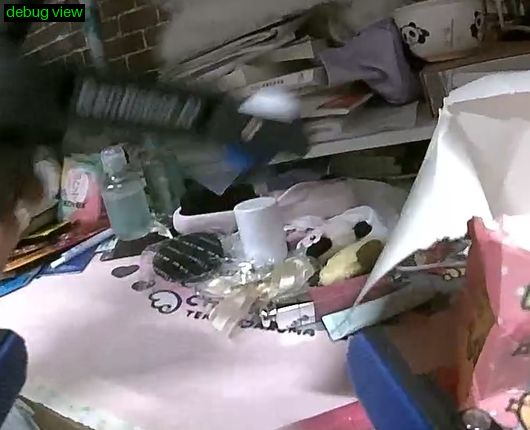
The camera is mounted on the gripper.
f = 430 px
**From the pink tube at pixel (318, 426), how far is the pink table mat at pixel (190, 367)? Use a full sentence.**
distance from the pink tube at pixel (318, 426) to the pink table mat at pixel (190, 367) is roughly 106 mm

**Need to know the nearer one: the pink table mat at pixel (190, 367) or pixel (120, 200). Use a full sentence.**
For the pink table mat at pixel (190, 367) versus pixel (120, 200), closer to the camera is the pink table mat at pixel (190, 367).

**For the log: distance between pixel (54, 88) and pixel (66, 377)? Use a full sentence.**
The segment joining pixel (54, 88) and pixel (66, 377) has a length of 244 mm.

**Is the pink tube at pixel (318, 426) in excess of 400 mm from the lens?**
Nope.

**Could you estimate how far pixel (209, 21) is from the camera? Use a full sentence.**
The distance between the lens and pixel (209, 21) is 572 mm.

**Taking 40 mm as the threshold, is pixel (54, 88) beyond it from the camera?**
Yep.

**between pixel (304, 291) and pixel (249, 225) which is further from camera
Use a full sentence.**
Depth comparison of pixel (304, 291) and pixel (249, 225): the farther is pixel (249, 225).

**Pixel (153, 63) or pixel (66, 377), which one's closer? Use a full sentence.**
When pixel (66, 377) and pixel (153, 63) are compared by distance to the camera, the closer is pixel (66, 377).

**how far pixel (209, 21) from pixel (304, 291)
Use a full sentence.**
The Euclidean distance from pixel (209, 21) to pixel (304, 291) measures 444 mm.

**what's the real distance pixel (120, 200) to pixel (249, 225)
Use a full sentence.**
The vector from pixel (120, 200) to pixel (249, 225) has a length of 173 mm.

